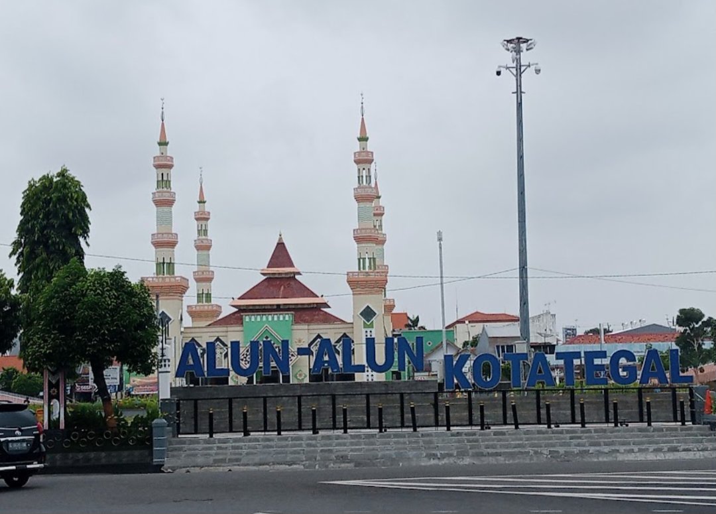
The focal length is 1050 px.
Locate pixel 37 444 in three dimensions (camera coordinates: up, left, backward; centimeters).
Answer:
(-351, 601, -1961)

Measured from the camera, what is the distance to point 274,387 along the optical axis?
135 feet

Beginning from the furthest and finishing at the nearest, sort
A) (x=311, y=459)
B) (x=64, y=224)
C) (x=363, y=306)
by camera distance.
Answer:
1. (x=363, y=306)
2. (x=64, y=224)
3. (x=311, y=459)

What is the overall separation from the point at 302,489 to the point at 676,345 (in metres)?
65.6

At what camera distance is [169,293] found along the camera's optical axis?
58.7 metres

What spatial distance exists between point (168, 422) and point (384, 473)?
7.84 m

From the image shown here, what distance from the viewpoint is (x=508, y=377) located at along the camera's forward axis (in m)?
56.4

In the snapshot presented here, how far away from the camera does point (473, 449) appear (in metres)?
26.4

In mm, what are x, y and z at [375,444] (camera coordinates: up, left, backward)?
(-4858, -455, -27078)

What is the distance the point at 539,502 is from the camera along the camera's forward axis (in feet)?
50.2

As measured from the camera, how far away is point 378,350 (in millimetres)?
56125

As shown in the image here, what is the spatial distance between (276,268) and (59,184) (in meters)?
35.7

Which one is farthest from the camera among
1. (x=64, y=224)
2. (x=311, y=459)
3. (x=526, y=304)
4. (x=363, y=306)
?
(x=363, y=306)

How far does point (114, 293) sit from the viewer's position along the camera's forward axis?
27828 millimetres

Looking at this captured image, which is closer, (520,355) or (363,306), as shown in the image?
(520,355)

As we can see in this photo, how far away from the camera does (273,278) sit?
65.1 m

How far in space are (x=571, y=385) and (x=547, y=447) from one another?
7046mm

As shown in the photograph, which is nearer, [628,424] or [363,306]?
[628,424]

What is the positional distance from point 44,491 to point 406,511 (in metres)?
7.74

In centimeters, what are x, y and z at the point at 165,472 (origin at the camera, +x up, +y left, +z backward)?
(-520, 465, -2525)

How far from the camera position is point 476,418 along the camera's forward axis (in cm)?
3319

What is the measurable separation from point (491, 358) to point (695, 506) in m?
19.4

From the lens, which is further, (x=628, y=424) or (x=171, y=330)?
(x=171, y=330)
